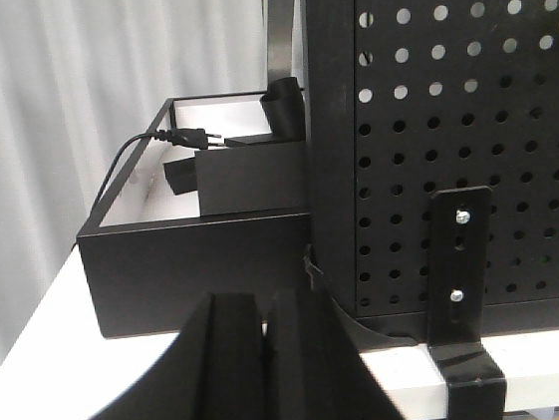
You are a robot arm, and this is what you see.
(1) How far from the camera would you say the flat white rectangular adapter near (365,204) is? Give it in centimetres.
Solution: Flat white rectangular adapter not visible
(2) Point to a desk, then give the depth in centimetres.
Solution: (47,351), 29.2 cm
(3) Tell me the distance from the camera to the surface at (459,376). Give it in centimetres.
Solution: 25.5 cm
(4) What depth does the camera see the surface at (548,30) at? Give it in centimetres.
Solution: 21.3 cm
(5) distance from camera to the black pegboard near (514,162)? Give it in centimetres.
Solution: 23.7 cm
